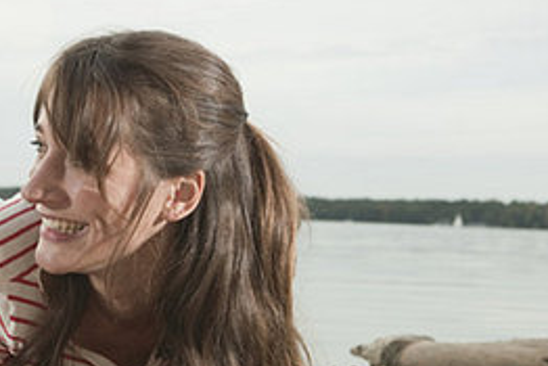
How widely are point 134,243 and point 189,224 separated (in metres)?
0.16

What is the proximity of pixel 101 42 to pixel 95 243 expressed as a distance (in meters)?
0.44

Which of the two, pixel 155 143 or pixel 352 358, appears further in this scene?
pixel 352 358

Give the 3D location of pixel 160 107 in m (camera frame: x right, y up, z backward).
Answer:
(-0.24, 0.16, -2.40)

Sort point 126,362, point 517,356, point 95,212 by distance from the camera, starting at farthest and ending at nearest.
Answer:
point 517,356
point 126,362
point 95,212

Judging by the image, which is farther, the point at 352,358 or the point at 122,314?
the point at 352,358

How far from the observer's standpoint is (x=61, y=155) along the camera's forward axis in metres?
2.36

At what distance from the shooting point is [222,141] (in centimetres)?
254

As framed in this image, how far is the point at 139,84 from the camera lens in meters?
2.38

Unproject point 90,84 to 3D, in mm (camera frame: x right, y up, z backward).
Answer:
(-380, 205, -2349)

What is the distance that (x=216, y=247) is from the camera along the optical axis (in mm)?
2572

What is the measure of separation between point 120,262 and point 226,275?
9.7 inches

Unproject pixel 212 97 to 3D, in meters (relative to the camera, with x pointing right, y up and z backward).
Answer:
(-0.14, 0.19, -2.49)

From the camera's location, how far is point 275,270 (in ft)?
9.00

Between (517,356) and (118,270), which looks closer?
(118,270)

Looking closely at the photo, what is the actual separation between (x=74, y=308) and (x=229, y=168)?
0.48 meters

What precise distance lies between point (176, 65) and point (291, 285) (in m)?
0.66

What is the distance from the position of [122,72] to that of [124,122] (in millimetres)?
111

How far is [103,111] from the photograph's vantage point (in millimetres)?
2337

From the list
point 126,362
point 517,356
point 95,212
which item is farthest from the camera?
point 517,356

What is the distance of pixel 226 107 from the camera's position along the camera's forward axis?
2539 millimetres

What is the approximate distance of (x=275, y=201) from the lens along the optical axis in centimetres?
271

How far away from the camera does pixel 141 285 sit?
2645 mm
